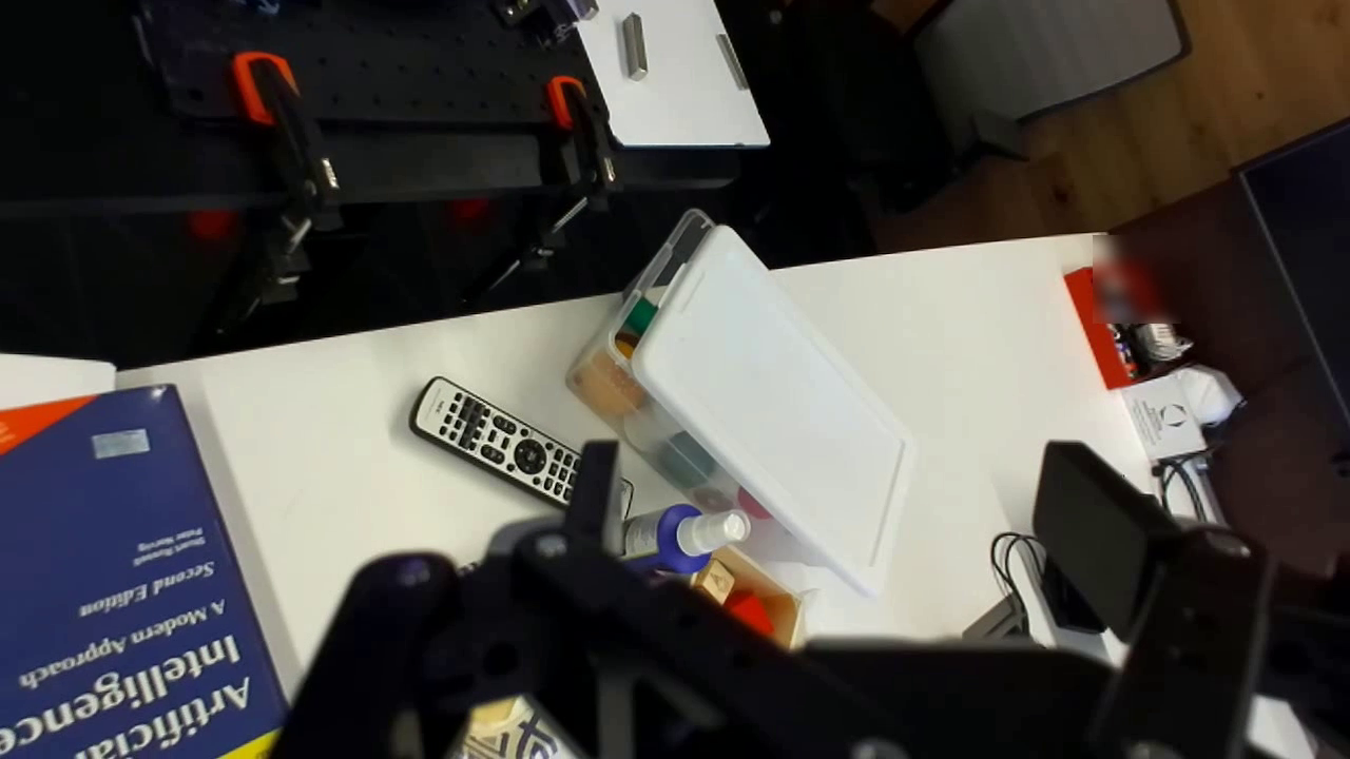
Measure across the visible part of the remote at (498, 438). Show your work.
Actual size: about 5.0 cm
Edges: (484, 468), (511, 414)
Apparent size = sqrt((511 - 484)^2 + (468 - 414)^2) = 60 px
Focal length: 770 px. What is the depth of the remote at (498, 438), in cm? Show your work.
Depth = focal length * actual size / apparent size = 770 * 5.0 / 60 = 64.2 cm
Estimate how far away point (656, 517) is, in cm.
57.8
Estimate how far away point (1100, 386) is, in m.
1.575
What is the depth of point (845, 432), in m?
0.779
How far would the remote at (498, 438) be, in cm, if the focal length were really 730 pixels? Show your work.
Depth = focal length * actual size / apparent size = 730 * 5.0 / 60 = 60.8 cm
